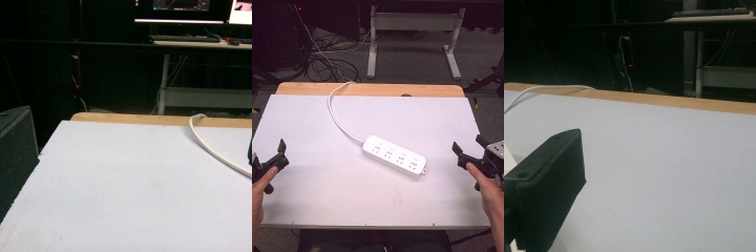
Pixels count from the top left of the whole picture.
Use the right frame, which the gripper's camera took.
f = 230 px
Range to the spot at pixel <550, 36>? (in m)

1.562 meters

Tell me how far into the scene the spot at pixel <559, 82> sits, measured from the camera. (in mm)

1688 millimeters

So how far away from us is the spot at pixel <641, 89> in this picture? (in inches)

93.0 inches

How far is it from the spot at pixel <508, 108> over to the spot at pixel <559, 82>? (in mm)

1245 millimeters

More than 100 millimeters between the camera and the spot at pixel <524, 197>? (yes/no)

no

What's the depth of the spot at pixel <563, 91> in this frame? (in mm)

614 millimeters

